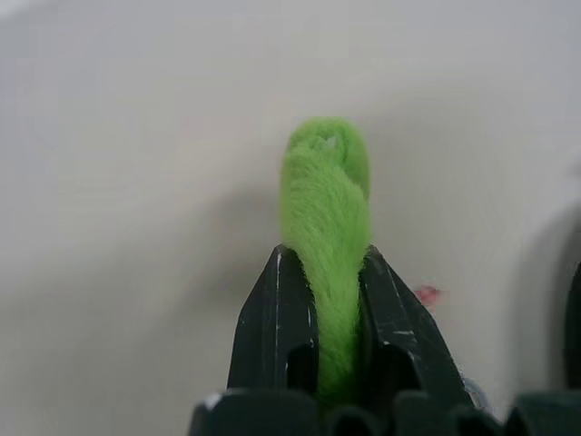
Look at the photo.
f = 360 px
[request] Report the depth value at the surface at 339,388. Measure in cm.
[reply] 6.5 centimetres.
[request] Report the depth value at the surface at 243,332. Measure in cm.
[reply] 6.5 centimetres.
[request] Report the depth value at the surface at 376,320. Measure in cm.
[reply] 6.2 centimetres.
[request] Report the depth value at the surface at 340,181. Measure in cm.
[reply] 7.8 centimetres.
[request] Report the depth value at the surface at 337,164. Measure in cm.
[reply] 8.3 centimetres.
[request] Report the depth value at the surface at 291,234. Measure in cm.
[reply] 7.7 centimetres.
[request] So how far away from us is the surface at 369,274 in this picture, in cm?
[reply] 7.2 centimetres.
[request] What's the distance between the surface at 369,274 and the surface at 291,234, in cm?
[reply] 1.8 centimetres.
